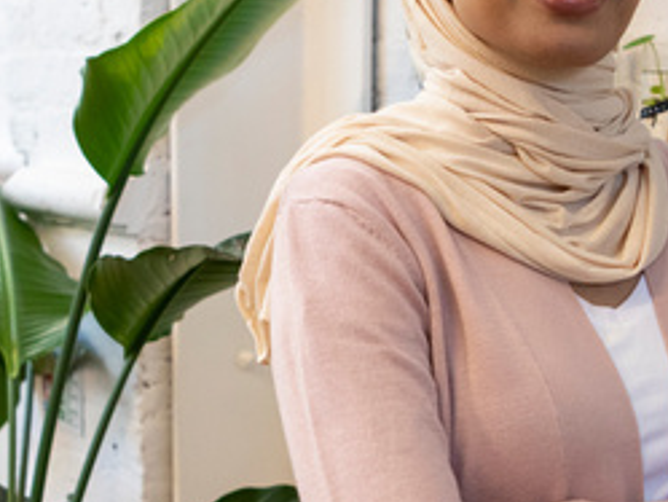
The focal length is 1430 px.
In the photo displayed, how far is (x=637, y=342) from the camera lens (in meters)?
1.24

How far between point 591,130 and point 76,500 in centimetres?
97

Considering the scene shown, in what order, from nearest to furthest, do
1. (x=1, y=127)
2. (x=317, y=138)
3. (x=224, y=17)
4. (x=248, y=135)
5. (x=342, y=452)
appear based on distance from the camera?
(x=342, y=452) < (x=317, y=138) < (x=224, y=17) < (x=248, y=135) < (x=1, y=127)

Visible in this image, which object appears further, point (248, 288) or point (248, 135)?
point (248, 135)

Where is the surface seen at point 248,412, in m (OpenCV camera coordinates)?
(-0.15, 0.28, 2.44)

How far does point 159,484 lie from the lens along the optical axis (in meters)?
2.36

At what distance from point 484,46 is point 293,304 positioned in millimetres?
292

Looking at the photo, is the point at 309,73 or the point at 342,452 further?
the point at 309,73

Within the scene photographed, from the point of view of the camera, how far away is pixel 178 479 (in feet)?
7.73

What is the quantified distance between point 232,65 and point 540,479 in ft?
2.50

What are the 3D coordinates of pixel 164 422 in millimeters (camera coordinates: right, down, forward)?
(-281, 286, 2368)

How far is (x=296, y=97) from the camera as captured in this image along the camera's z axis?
2.44 metres

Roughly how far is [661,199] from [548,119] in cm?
14

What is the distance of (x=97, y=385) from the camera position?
244 cm

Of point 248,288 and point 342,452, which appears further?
point 248,288

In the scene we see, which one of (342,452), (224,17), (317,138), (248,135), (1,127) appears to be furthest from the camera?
(1,127)

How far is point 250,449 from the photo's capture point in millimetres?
2440

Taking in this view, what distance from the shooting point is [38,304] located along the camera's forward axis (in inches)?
78.5

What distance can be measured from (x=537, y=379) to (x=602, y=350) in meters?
0.07

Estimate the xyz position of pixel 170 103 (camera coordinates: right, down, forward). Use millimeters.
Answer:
(-198, -178, 1742)

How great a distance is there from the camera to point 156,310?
186 cm

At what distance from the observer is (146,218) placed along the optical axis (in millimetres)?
2324
